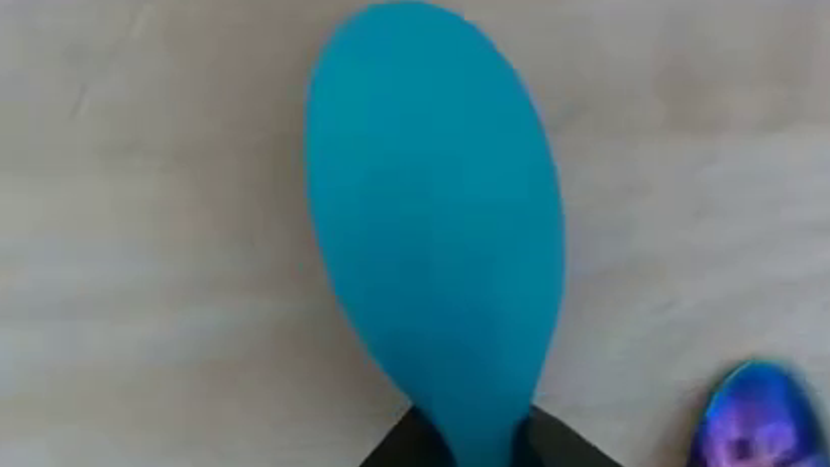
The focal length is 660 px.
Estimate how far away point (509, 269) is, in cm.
9.9
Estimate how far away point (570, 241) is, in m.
0.104
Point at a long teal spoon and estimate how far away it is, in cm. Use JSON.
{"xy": [429, 160], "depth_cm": 9.3}
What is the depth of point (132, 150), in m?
0.086
